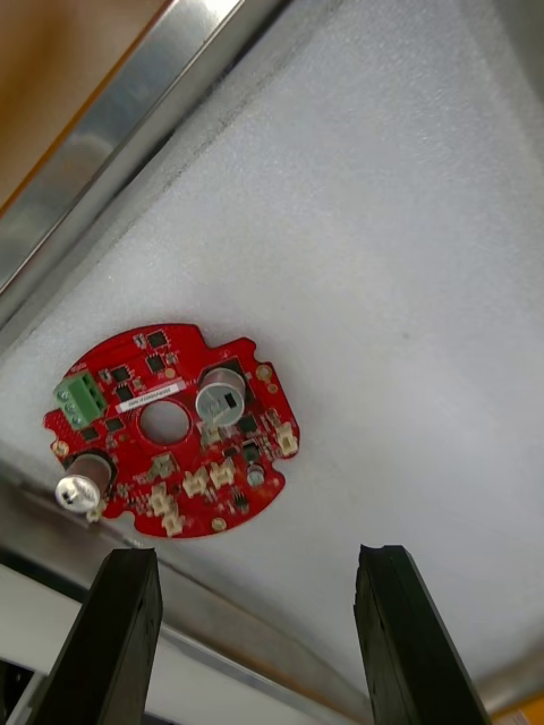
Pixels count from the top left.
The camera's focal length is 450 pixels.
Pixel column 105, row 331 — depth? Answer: In this image, the depth of pixel column 105, row 331 is roughly 0.156 m.
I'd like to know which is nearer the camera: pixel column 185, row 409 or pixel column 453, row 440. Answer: Between pixel column 185, row 409 and pixel column 453, row 440, the one closer to the camera is pixel column 185, row 409.
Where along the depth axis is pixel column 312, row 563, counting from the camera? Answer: From the viewpoint of this photo, pixel column 312, row 563 is 0.220 m away.
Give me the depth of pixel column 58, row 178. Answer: Seen from the camera, pixel column 58, row 178 lies at a depth of 0.108 m.
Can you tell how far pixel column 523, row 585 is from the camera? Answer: Pixel column 523, row 585 is at a depth of 0.240 m.
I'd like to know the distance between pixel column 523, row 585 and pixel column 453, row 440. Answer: The estimated distance from pixel column 453, row 440 to pixel column 523, row 585 is 0.118 m.
